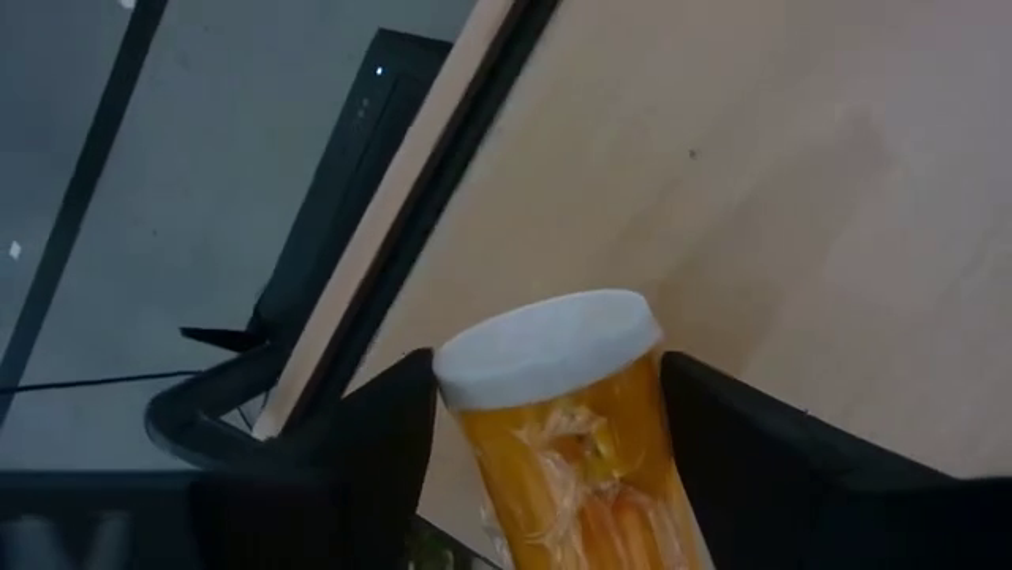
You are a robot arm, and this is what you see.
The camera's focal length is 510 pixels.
**the depth at the white cap located at (563, 341), in inches? Answer in a sentence.**
I'd estimate 3.8 inches.

**What's the biggest dimension of the white cap located at (563, 341), in inches? Answer in a sentence.**
It comes to about 1.7 inches.

